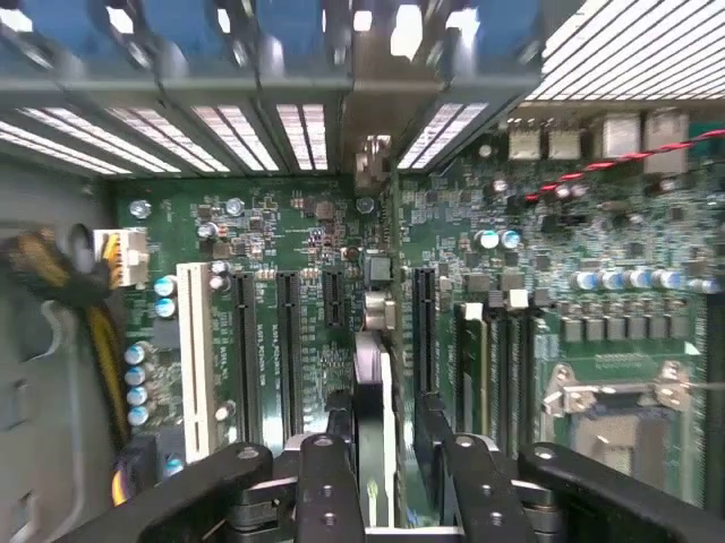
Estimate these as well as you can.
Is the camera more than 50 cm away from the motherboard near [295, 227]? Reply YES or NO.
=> NO
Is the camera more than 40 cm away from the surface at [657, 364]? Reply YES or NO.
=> NO
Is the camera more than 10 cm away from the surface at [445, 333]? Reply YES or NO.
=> YES
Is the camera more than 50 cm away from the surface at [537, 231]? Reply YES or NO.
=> NO
